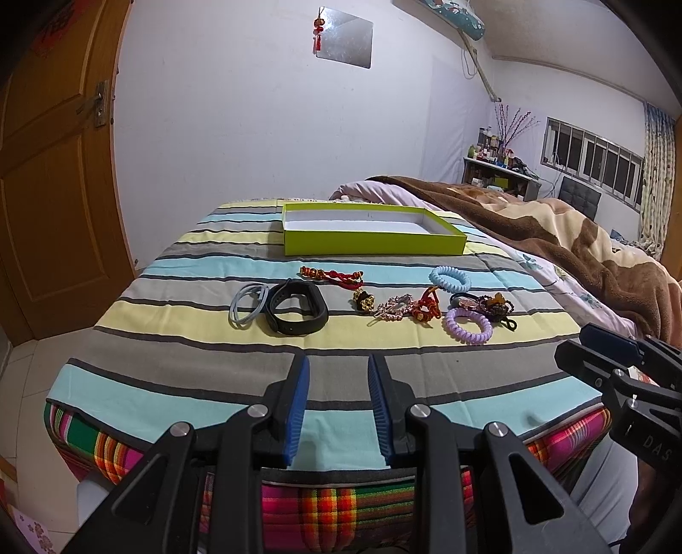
[request] How far into the scene is the green box near (371, 245), counting from the camera in cm? No need to be exact. Don't use digits.
[reply] thirty-four centimetres
[request] Which is further off, pixel (288, 477) or pixel (324, 330)?
[reply] pixel (324, 330)
[request] I'm trying to figure out how much farther back pixel (523, 134) is than pixel (349, 144). Any idea in cm? No need to be exact. Don't use digits.
[reply] thirty-four centimetres
